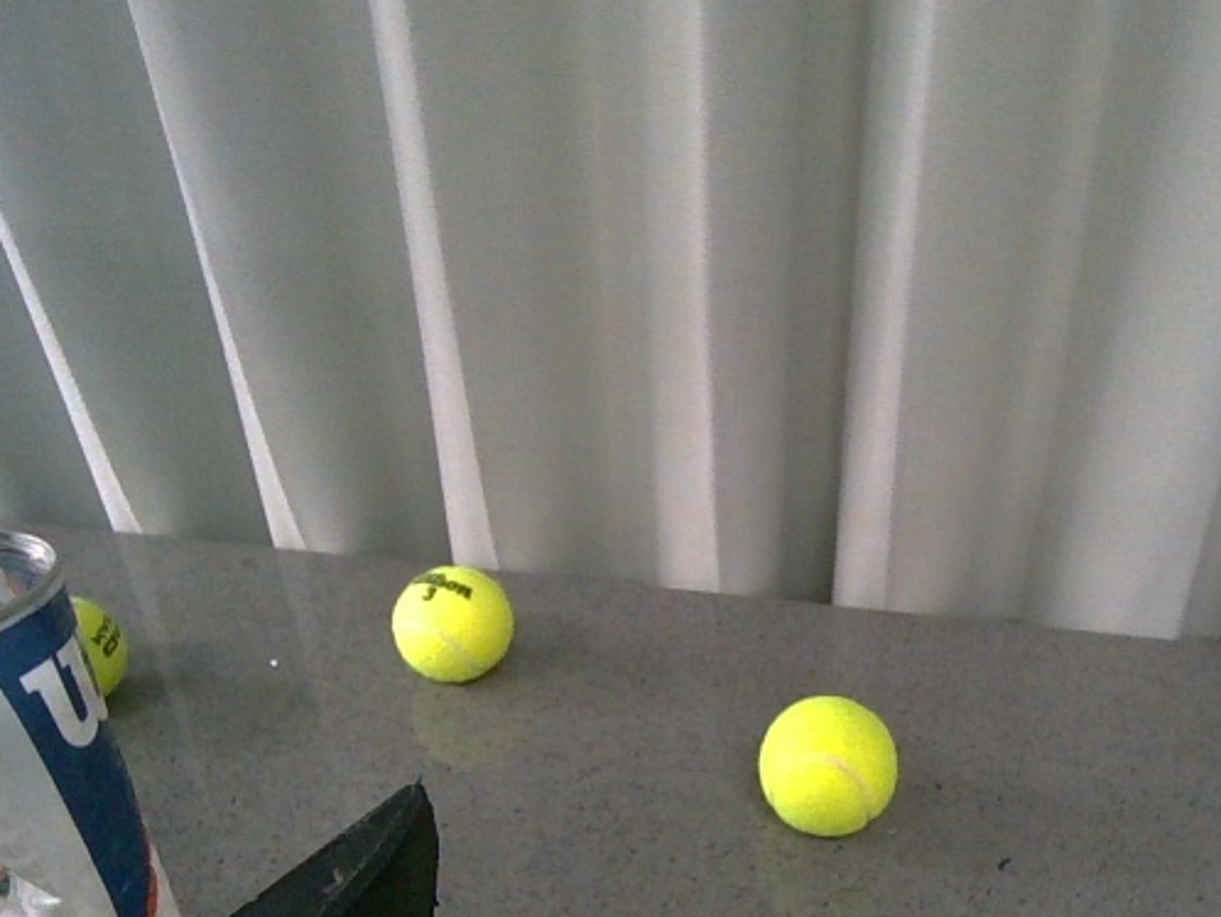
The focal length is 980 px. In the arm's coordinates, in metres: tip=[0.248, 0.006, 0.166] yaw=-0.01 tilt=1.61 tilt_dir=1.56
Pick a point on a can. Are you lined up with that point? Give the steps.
Can: at (50, 783)
Where the gripper would land if it went straight down: below the image
Offset right in the image ≈ -0.197 m
Offset up in the image ≈ 0.127 m
Image right, in the arm's axes = (cos(yaw), sin(yaw)) = (cos(-0.01), sin(-0.01)) = (1.000, -0.010)
Image up, in the arm's axes = (-sin(yaw), cos(yaw)) = (0.010, 1.000)
Move = offset right · image right + offset up · image up = -0.197 · (1.000, -0.010) + 0.127 · (0.010, 1.000) = (-0.196, 0.129) m
Target = tip + move = (0.248, 0.006) + (-0.196, 0.129) = (0.052, 0.135) m
Distance to move = √((-0.196)² + 0.129²) = 0.235 m
Lined up (within 0.02 m)? 0.235 ≥ 0.02, so no
